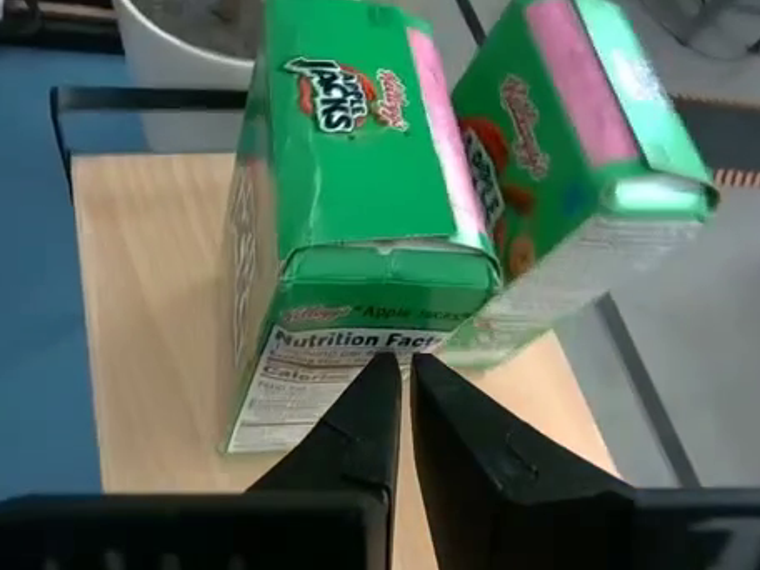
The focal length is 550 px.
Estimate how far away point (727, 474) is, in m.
1.492
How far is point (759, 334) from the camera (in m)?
1.800
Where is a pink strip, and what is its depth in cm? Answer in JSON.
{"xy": [560, 35], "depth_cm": 14.0}
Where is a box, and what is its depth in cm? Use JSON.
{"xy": [597, 194], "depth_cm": 12.2}
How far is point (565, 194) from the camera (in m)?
0.130
